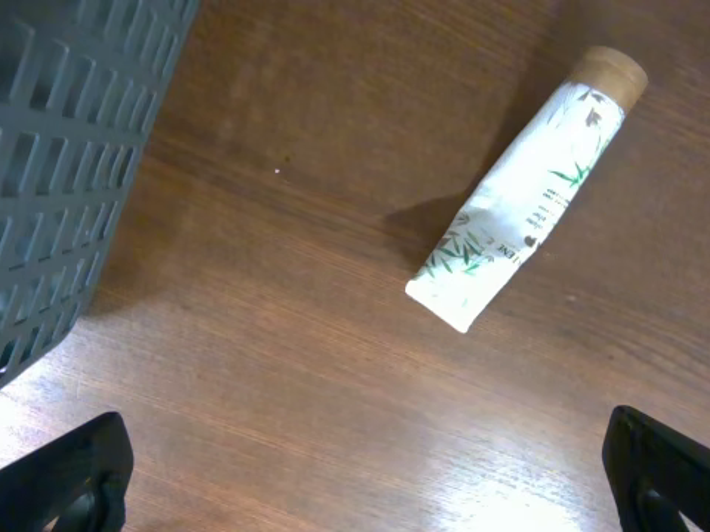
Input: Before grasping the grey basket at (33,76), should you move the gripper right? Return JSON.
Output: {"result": false}
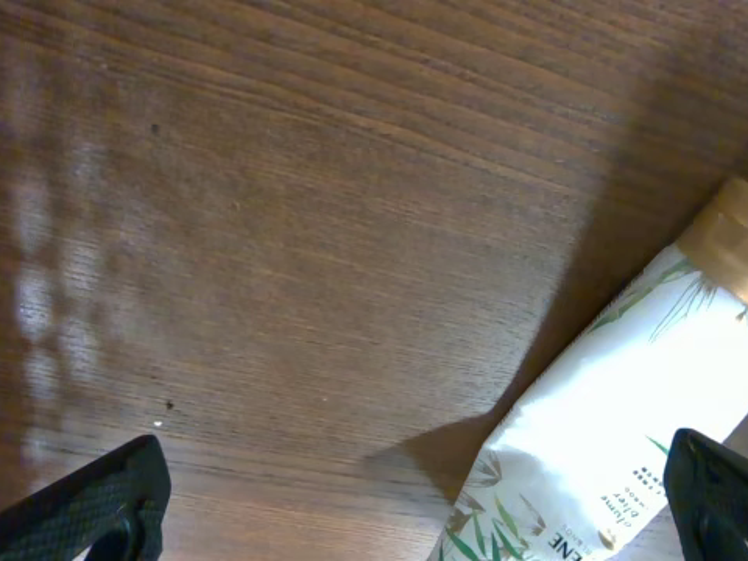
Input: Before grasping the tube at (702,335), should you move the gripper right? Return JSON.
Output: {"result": true}
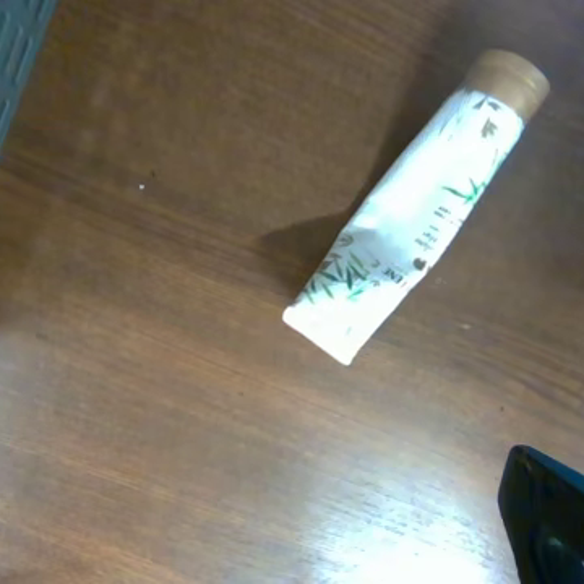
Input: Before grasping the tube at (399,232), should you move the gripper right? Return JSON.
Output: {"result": true}
